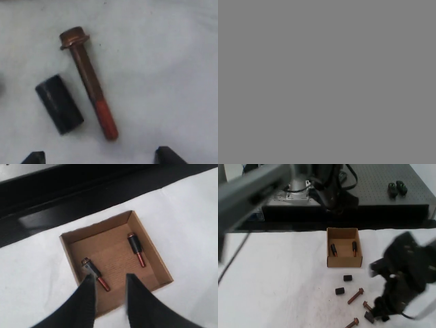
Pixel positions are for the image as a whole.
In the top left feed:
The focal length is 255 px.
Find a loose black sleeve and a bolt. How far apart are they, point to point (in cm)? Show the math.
Loose black sleeve: at (59, 104), depth ≈ 15.3 cm
Bolt: at (89, 81), depth ≈ 16.1 cm
Offset across the image ≈ 2.2 cm
Depth offset = 16.1 - 15.3 = 0.8 cm
Straight-line distance = √(offset across the image² + depth offset²) = √(2.2² + 0.8²) = 2.3 cm
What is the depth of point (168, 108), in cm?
17.4
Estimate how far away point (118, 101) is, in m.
0.173
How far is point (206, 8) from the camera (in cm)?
17.1
